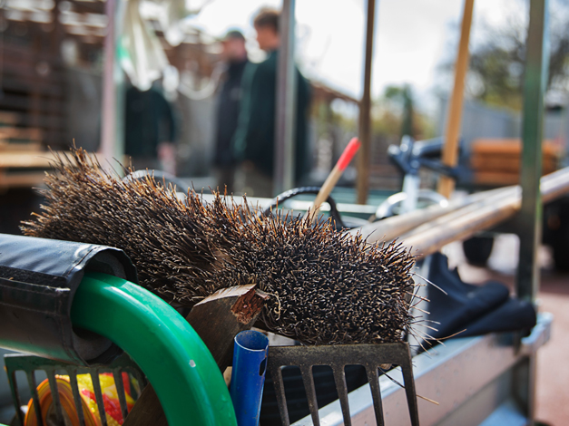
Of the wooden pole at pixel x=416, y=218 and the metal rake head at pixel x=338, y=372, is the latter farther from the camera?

Nope.

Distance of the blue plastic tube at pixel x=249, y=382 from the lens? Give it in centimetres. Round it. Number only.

78

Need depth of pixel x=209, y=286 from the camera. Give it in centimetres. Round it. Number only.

82

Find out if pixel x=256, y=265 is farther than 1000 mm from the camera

Nope.

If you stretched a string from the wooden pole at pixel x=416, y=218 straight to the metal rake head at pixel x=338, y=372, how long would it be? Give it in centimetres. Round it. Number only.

59

